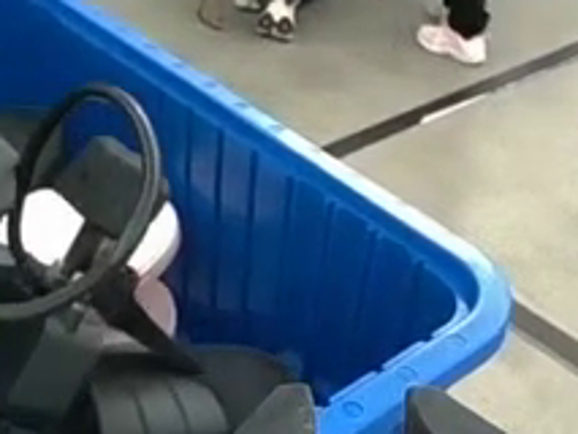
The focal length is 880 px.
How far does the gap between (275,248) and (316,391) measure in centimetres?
9.5

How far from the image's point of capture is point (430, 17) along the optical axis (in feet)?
11.02

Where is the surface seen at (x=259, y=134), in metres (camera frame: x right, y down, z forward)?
(-0.017, -0.048, 0.522)

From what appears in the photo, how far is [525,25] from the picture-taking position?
11.043ft

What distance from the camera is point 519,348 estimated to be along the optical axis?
196.1cm

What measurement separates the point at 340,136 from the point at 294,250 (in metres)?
2.13

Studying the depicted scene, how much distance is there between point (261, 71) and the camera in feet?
9.66

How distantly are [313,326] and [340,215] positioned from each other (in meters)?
0.09

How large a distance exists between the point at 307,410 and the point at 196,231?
0.51 meters

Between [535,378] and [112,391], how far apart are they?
1.60m

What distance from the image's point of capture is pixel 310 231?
50.9cm

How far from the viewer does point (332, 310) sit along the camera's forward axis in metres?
0.52

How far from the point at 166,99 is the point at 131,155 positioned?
14.0 centimetres

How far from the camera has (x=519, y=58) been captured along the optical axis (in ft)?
10.33

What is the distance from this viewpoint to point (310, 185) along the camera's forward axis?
497 mm

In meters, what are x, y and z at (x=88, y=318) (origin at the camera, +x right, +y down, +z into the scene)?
(-0.088, 0.045, 0.387)

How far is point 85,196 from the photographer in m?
0.44

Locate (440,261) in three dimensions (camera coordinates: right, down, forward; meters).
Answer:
(0.076, 0.023, 0.441)
